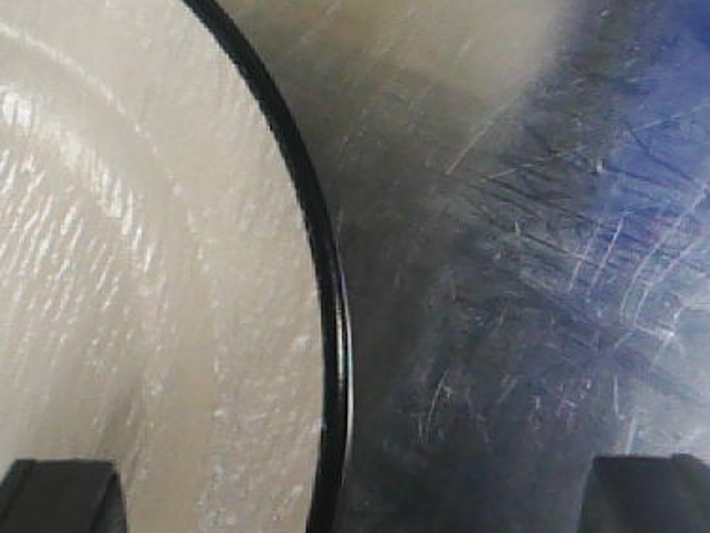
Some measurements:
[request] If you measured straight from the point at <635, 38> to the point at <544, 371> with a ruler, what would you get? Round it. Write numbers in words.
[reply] nine centimetres
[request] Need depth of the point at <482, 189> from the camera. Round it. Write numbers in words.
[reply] twenty-four centimetres
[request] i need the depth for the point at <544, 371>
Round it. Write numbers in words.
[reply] twenty-three centimetres
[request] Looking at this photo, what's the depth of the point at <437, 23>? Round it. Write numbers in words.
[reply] twenty-five centimetres
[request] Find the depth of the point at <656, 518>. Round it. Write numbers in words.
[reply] nine centimetres
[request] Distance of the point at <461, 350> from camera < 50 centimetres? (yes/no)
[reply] yes
